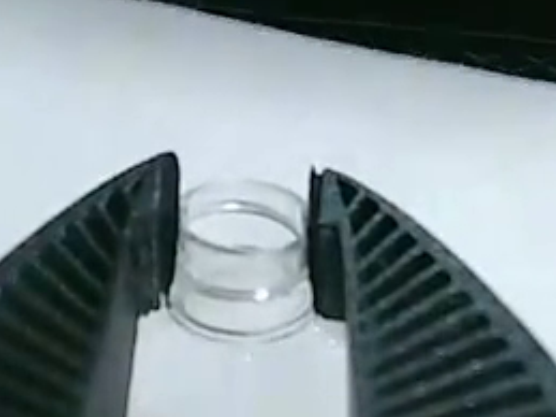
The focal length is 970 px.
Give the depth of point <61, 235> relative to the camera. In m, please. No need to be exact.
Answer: 0.12 m.
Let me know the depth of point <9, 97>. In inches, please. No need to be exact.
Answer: 16 in.
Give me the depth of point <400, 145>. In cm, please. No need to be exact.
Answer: 39 cm.
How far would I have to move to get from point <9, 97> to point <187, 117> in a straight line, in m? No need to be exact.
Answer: 0.07 m.
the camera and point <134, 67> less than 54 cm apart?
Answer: Yep.
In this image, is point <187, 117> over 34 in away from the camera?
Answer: Nope.
